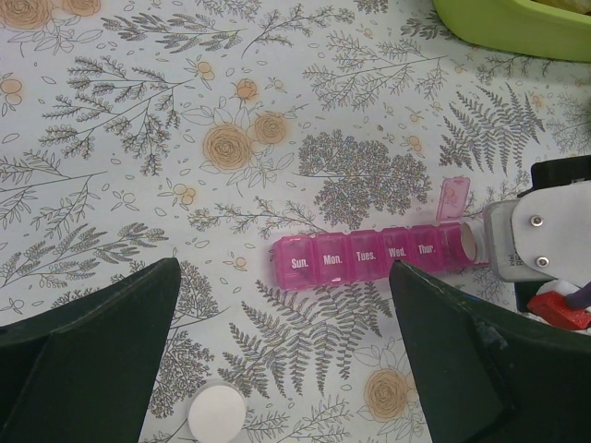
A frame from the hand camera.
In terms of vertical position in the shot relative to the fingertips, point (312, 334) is further down.
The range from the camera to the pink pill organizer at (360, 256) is 28.2 cm.
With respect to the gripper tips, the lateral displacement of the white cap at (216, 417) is 4.7 cm to the left.
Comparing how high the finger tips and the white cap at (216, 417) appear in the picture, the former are higher.
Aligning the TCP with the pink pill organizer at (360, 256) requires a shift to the right.
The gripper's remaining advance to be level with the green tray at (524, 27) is 28.3 cm.
